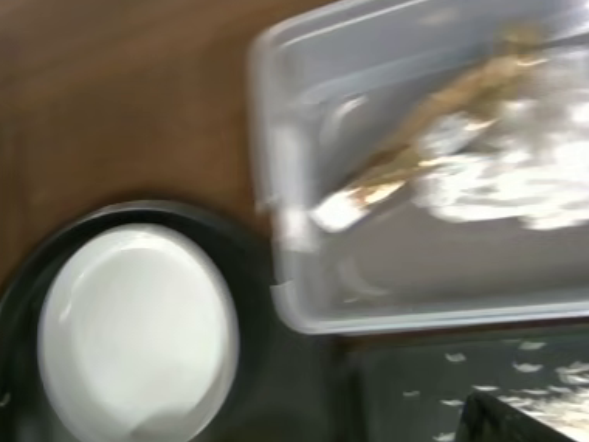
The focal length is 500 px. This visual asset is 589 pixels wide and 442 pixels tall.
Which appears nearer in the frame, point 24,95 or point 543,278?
point 543,278

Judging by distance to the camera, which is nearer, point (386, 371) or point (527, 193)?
point (527, 193)

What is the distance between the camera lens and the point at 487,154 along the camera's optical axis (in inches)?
13.02

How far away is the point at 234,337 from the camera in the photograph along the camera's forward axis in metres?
0.384

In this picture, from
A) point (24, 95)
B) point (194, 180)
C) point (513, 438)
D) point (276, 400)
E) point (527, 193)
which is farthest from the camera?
point (24, 95)

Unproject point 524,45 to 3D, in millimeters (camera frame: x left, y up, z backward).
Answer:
(-138, 107, -334)

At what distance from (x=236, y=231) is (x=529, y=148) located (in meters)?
0.203

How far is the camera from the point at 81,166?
1.516ft

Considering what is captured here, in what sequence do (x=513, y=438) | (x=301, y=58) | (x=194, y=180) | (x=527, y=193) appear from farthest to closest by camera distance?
(x=194, y=180) → (x=301, y=58) → (x=527, y=193) → (x=513, y=438)

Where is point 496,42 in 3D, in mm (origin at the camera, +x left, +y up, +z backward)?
(-124, 112, -340)

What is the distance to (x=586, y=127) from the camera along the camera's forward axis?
0.973 ft

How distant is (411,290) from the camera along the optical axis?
36.4cm

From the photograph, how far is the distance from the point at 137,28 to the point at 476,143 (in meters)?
0.322

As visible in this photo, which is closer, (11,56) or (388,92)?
(388,92)

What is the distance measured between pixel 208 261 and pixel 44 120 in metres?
0.243

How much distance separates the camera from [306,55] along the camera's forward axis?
1.108ft

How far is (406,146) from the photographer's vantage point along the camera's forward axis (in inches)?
13.65

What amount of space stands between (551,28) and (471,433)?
0.334m

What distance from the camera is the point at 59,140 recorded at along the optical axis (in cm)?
47.4

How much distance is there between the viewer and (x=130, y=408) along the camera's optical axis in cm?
40.9

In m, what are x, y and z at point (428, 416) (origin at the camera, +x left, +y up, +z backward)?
(-0.088, -0.132, -0.352)

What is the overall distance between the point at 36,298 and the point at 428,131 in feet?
1.225

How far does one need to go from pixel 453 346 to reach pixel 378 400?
0.063 metres
